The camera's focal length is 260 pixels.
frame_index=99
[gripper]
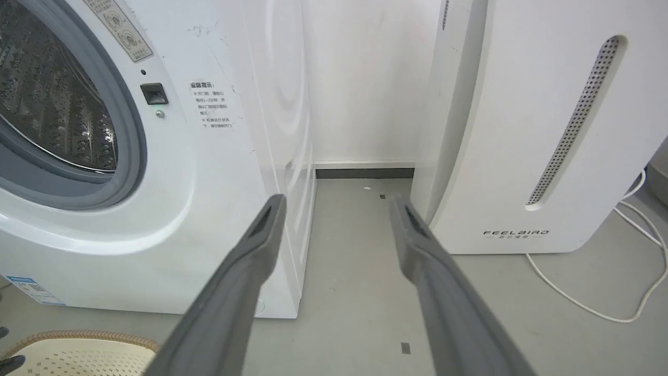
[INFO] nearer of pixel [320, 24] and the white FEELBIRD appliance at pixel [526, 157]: the white FEELBIRD appliance at pixel [526, 157]
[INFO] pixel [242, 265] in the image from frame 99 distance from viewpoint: 8 centimeters
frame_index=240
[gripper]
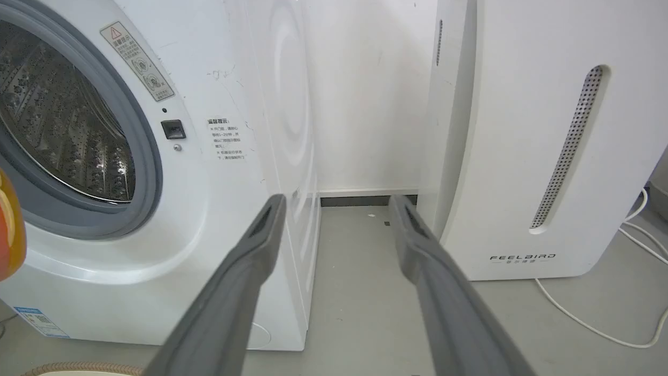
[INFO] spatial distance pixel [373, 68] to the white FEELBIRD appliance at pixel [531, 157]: 46 centimeters
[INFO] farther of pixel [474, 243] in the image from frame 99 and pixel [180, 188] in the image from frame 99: pixel [474, 243] in the image from frame 99
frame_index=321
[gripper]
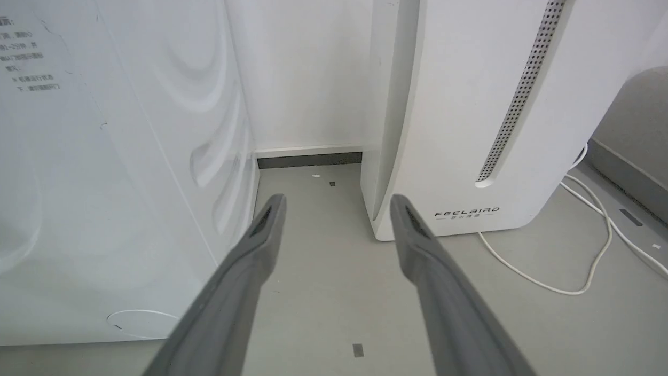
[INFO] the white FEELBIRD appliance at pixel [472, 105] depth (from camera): 38 centimeters
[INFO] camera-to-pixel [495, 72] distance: 35 centimeters
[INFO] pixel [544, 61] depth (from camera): 35 centimeters
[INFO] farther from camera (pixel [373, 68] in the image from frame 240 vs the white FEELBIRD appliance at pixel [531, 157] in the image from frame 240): pixel [373, 68] in the image from frame 240
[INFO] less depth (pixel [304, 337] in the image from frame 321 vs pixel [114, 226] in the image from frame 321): pixel [114, 226] in the image from frame 321
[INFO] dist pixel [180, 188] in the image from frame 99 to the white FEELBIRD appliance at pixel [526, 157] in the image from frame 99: 55 centimeters
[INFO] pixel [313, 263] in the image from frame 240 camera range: 70 centimeters
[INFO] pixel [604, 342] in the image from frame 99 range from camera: 49 centimeters
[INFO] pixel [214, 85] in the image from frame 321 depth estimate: 46 centimeters
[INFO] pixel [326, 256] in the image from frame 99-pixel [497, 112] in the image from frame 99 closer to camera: pixel [497, 112] in the image from frame 99
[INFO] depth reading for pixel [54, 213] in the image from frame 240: 41 centimeters
